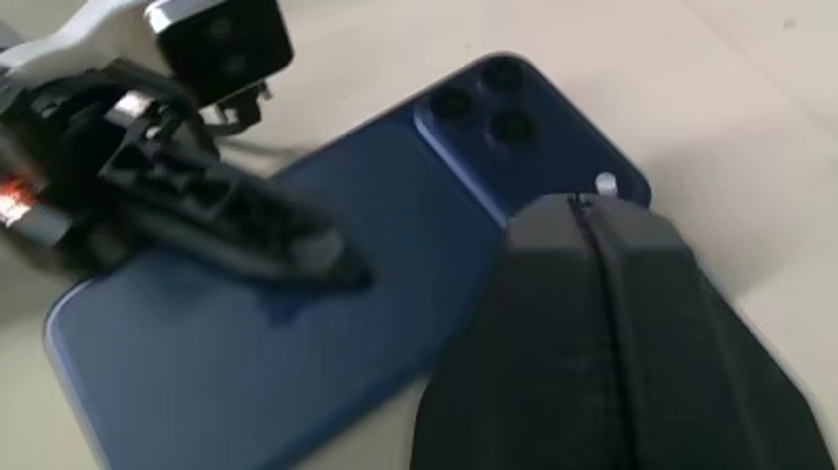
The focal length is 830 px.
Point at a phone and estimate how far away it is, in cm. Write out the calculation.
Position in the image: (190, 330)
Edge pixels: (88, 435), (609, 140)
Apparent size = √((609 − 88)² + (435 − 140)²) = 599 px
Real size ≈ 15.1 cm
Depth = focal length × real size ÷ apparent size = 830 × 15.1 ÷ 599 = 20.9 cm
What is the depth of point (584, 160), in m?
0.233
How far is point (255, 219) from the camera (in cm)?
20.4
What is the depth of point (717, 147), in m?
0.323
